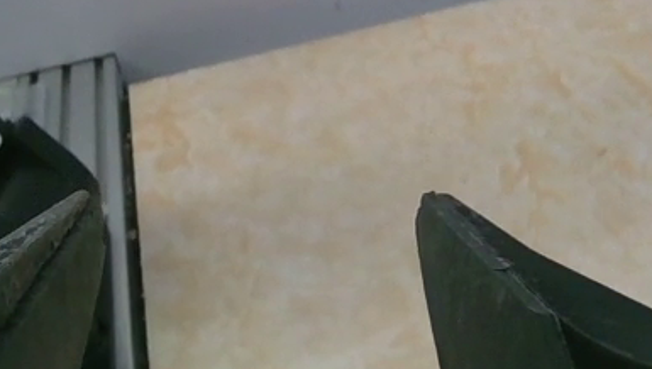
What's the depth of the spot at pixel <200, 200> in this frame? A rough figure will do. 51 centimeters
What is the distance between the camera and the spot at pixel <637, 168>? A rough figure will do. 49 centimeters
Estimate the distance between the camera and the spot at pixel <234, 293>. A rough figure will do. 45 centimeters
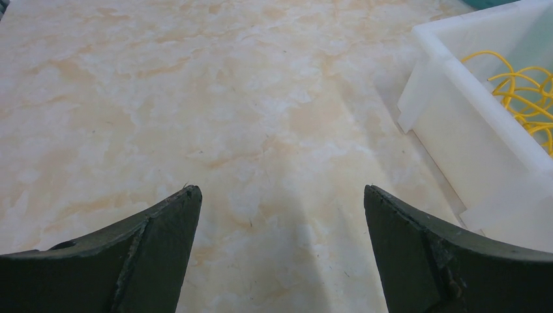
What's the depth of the spot at pixel <416, 220> in this frame? A rough figure will do. 9 centimeters
What is the distance between the camera and the spot at pixel <366, 20>? A rough figure will do. 33 centimeters
Estimate the distance between the camera and the spot at pixel <156, 261>. A rough figure will do. 10 centimeters
